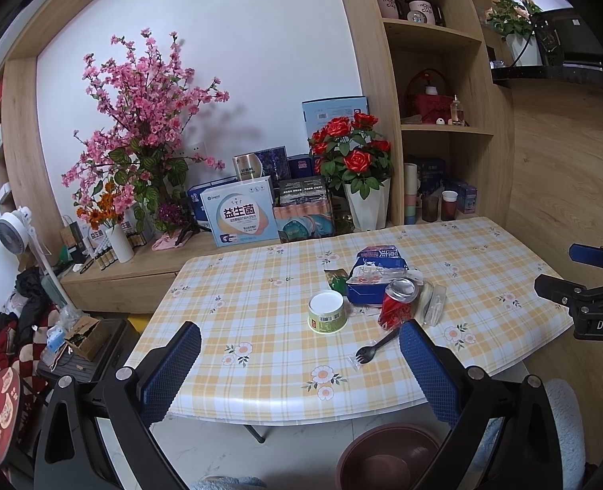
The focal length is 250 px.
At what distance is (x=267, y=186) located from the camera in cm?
85.4

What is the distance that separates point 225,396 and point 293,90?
1.117 metres

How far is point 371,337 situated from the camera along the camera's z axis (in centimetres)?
44.1

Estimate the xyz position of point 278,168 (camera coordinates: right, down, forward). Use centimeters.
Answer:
(-9.0, -30.4, 94.3)

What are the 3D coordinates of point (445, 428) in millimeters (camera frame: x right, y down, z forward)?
(503, 629, 555)

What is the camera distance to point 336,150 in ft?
2.392

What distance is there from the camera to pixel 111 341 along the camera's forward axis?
76.8 centimetres

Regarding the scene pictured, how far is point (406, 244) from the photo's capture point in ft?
2.352

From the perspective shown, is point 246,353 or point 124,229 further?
point 124,229

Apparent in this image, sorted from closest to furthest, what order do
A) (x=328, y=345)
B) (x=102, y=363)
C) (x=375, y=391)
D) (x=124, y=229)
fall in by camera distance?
(x=375, y=391)
(x=328, y=345)
(x=102, y=363)
(x=124, y=229)

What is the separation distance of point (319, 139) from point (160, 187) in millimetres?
768

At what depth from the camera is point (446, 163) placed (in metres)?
1.011

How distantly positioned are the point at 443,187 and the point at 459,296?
2.440 ft

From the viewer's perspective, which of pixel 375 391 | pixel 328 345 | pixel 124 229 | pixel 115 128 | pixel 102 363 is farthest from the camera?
pixel 124 229

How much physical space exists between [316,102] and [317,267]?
67.8 centimetres

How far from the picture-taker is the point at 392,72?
577 millimetres

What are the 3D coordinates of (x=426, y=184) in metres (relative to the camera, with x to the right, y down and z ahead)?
(0.582, -0.284, 1.016)

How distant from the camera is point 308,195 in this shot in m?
0.923

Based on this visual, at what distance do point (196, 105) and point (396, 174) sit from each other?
837mm

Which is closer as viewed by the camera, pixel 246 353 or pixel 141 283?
pixel 246 353

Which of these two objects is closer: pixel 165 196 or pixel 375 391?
pixel 375 391

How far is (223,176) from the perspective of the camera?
112.4cm

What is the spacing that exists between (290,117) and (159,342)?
99.5 cm
